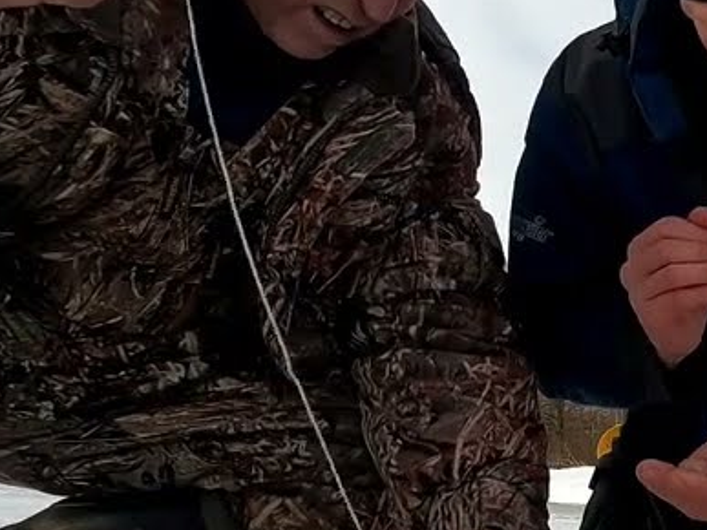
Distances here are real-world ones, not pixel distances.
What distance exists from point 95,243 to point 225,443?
29 cm

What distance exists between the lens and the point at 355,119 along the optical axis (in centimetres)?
183

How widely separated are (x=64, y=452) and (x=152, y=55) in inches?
21.5

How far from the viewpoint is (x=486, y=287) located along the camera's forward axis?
1.83 metres

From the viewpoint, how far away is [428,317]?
1797mm

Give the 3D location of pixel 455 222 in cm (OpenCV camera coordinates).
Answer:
(12, -5, 185)

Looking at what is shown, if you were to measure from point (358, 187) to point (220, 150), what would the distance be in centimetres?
20

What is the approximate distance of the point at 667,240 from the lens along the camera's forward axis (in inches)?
61.0

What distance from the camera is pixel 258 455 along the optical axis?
1.92 metres

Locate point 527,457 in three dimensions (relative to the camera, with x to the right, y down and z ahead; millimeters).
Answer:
(193, 217, 1691)

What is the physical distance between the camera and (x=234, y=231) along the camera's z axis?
1923mm

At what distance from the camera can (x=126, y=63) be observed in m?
1.75

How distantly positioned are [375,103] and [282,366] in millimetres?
358

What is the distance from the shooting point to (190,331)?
1959 millimetres

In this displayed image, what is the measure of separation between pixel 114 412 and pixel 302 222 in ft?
1.15

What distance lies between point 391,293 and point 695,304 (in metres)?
0.40

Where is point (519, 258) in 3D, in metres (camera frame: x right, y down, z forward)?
(0.21, -0.01, 1.92)

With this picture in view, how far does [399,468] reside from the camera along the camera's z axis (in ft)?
5.72
